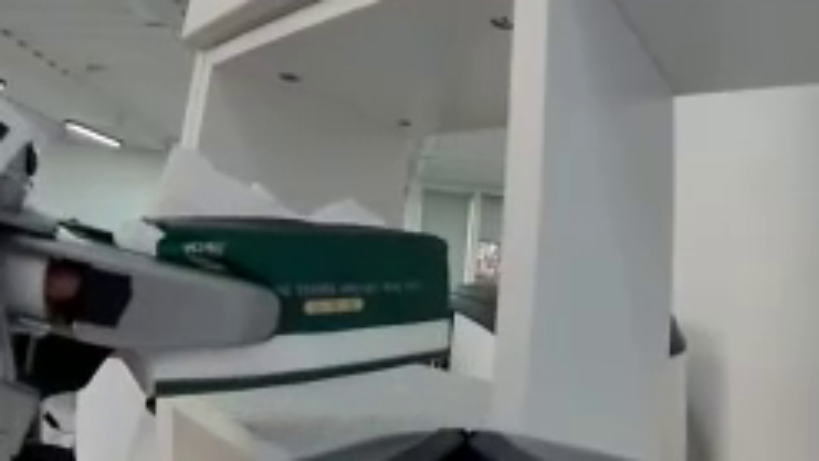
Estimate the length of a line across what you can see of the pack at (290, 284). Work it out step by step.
Actual size ≈ 7.2 cm
Endpoints: (290, 220), (290, 383)
Size in the image = 383 − 220 = 163 px
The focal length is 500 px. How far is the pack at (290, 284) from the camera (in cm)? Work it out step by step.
Depth = focal length × actual size / size in the image = 500 × 7.2 / 163 = 22.1 cm
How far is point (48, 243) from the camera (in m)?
0.144
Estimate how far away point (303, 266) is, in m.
0.213
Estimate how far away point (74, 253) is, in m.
0.147
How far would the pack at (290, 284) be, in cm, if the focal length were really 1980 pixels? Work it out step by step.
Depth = focal length × actual size / size in the image = 1980 × 7.2 / 163 = 87.5 cm
